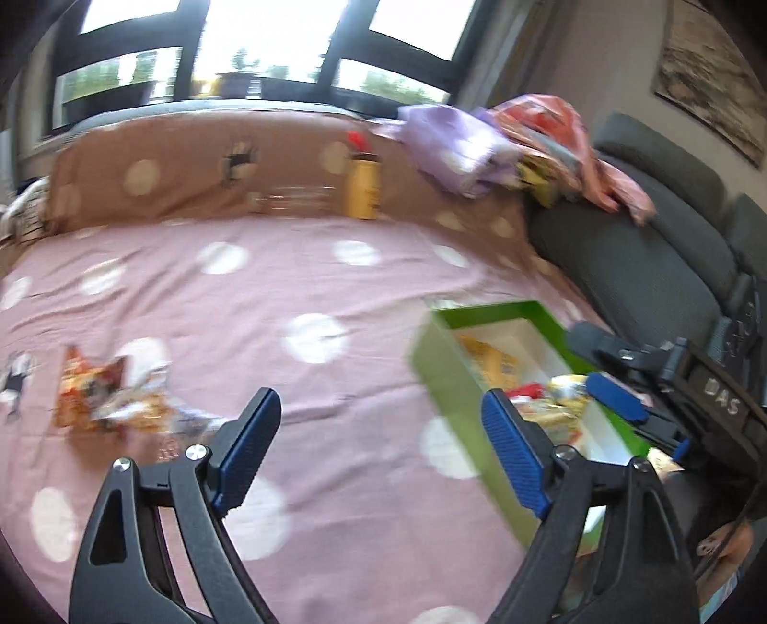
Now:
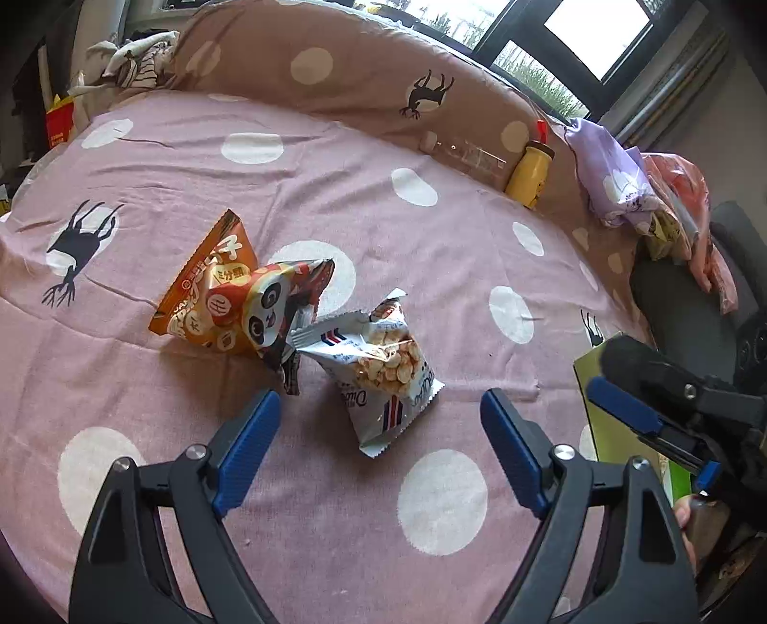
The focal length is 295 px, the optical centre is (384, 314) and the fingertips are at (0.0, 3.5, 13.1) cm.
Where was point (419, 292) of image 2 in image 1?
[213, 351]
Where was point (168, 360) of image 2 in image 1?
[70, 442]
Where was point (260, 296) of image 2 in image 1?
[82, 392]
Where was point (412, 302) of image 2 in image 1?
[205, 362]
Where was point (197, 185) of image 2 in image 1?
[70, 321]
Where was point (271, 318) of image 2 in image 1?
[93, 402]
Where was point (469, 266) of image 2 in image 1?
[265, 311]
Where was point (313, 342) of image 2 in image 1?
[114, 411]
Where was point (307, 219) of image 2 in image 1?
[134, 323]
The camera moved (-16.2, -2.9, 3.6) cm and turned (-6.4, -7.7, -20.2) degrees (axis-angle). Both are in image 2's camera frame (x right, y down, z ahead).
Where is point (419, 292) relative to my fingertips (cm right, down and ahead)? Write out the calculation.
In image 1: (213, 351)
Lens distortion: too large to triangulate
Depth by eye: about 23.7 cm
Right of the camera = (x - centre x) * depth / focal length = (419 - 384) * 23.7 / 295 = 2.8 cm
Down from the camera = (y - centre y) * depth / focal length = (292 - 314) * 23.7 / 295 = -1.8 cm
Offset = (right, down, depth) - fingertips = (2.8, -1.8, 23.7) - (0.0, 3.5, 13.1) = (2.8, -5.3, 10.6) cm
Between the fingers? no
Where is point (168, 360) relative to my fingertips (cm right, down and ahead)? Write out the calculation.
In image 1: (70, 442)
Lens distortion: large, but it has little effect on this depth
Without the rotation = (70, 442) rotated by (6.4, 7.7, 20.2) degrees = (134, 300)
Parallax in y = 300 - 360 = -60 px
Pixels from centre = 300 - 314 = -14 px
Depth = (focal length * move down - pixels from centre * move ahead) / parallax = (295 * (-2.9) - (-14) * 3.6) / (-60) = (-855.5 - (-50.4)) / (-60) = -805.1 / (-60) = 13.4 cm
Right of the camera: about -12.4 cm
Down from the camera: about 2.6 cm
Offset = (right, down, depth) - fingertips = (-12.4, 2.6, 13.4) - (0.0, 3.5, 13.1) = (-12.4, -0.9, 0.3) cm
Between the fingers? no
